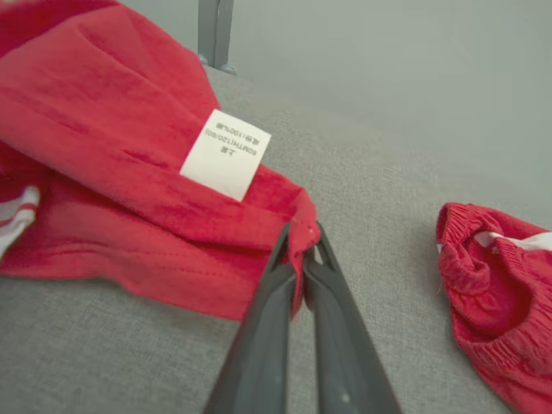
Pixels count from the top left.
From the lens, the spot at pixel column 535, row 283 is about 15.5cm away.
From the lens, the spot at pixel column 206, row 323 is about 14.9cm away.
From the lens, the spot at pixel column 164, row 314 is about 14.8cm away.
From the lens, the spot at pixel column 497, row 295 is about 17.6cm away.
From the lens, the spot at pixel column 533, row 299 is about 14.6cm away.
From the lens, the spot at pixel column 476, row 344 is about 15.2cm away.
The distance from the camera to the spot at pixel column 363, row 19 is 50.4cm.
